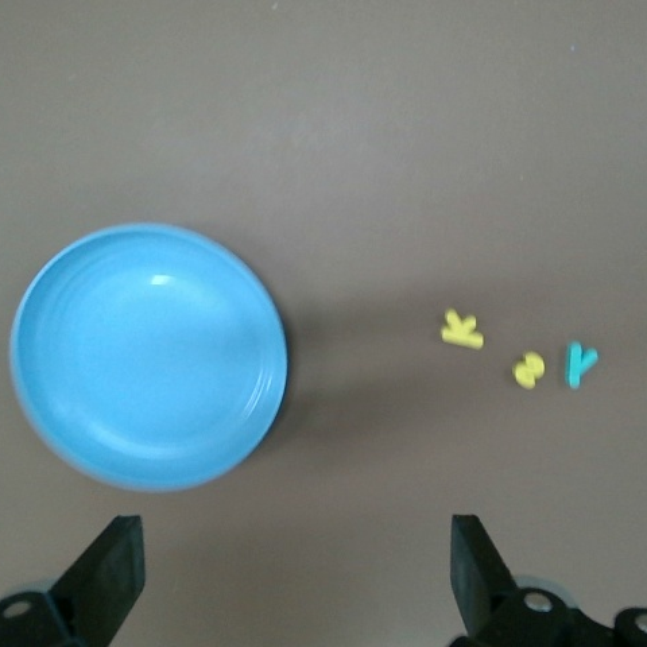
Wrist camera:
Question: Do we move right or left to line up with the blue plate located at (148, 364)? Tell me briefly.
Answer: Left for the blue plate.

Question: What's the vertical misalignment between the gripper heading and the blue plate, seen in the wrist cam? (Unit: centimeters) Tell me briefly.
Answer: Around 1.5 cm up, I think.

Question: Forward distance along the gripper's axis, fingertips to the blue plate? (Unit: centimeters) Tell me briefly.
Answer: Roughly 23.4 cm ahead of the tips.

